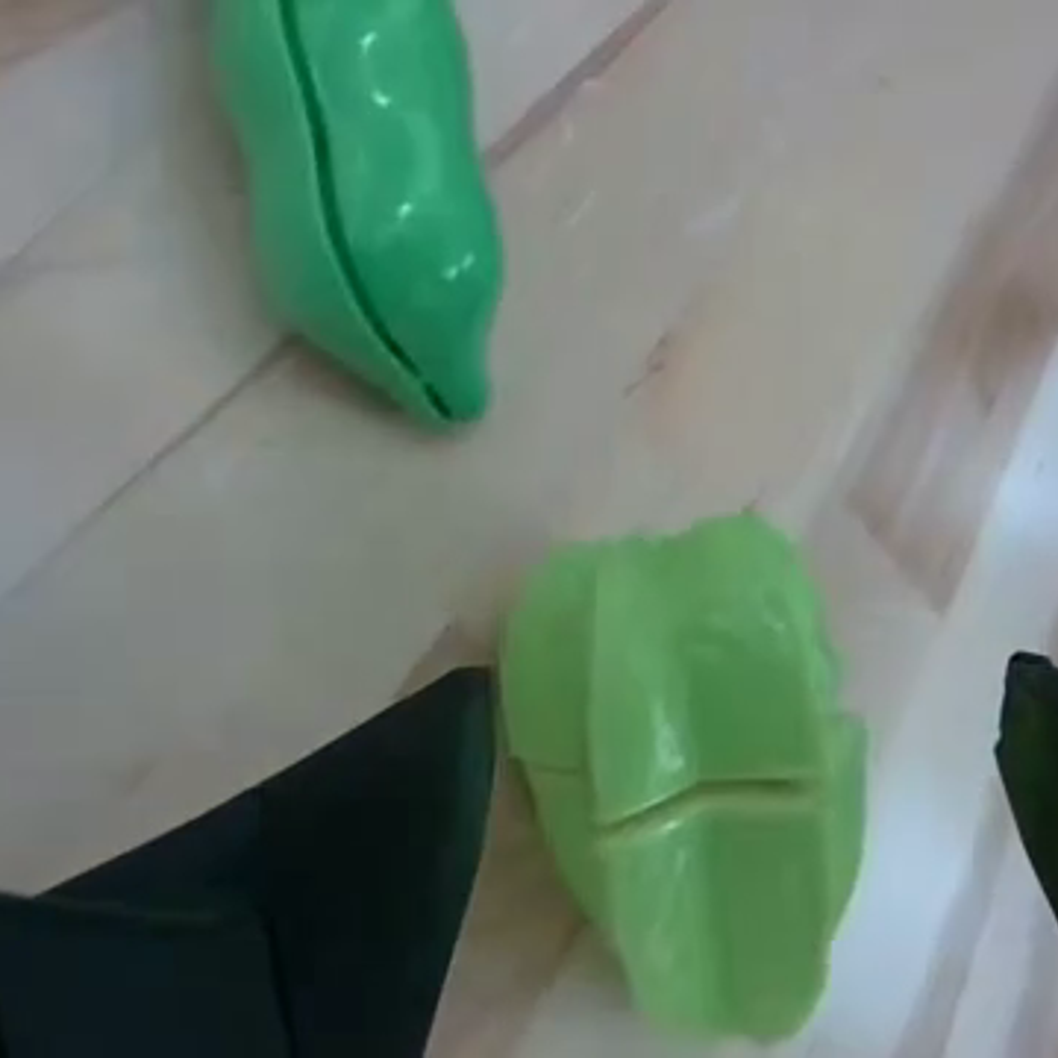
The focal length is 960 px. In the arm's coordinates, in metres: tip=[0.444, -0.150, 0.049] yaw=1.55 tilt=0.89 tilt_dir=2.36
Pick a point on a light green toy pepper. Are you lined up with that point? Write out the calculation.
Light green toy pepper: pixel (686, 783)
Where the gripper would land if lowered vertically: (685, 709)
Offset right in the picture ~ 0.002 m
Offset up in the picture ~ -0.009 m
Picture right, in the arm's axes = (cos(yaw), sin(yaw)) = (cos(1.55), sin(1.55)) = (0.021, 1.000)
Picture up, in the arm's axes = (-sin(yaw), cos(yaw)) = (-1.000, 0.021)
Move = offset right * picture right + offset up * picture up = 0.002 * (0.021, 1.000) + (-0.009) * (-1.000, 0.021) = (0.009, 0.002) m
Goal = tip + move = (0.444, -0.150) + (0.009, 0.002) = (0.453, -0.148) m
Length of the move = sqrt(0.009**2 + 0.002**2) = 0.009 m
Lined up (within 0.02 m)? 0.009 < 0.02, so yes
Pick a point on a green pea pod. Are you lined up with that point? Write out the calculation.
Green pea pod: pixel (365, 177)
Where the gripper would land if lowered vertically: (685, 709)
Offset right in the picture ~ -0.040 m
Offset up in the picture ~ 0.063 m
Picture right, in the arm's axes = (cos(yaw), sin(yaw)) = (cos(1.55), sin(1.55)) = (0.021, 1.000)
Picture up, in the arm's axes = (-sin(yaw), cos(yaw)) = (-1.000, 0.021)
Move = offset right * picture right + offset up * picture up = -0.040 * (0.021, 1.000) + 0.063 * (-1.000, 0.021) = (-0.064, -0.039) m
Goal = tip + move = (0.444, -0.150) + (-0.064, -0.039) = (0.380, -0.189) m
Length of the move = sqrt((-0.064)**2 + (-0.039)**2) = 0.075 m
Lined up (within 0.02 m)? 0.075 >= 0.02, so no
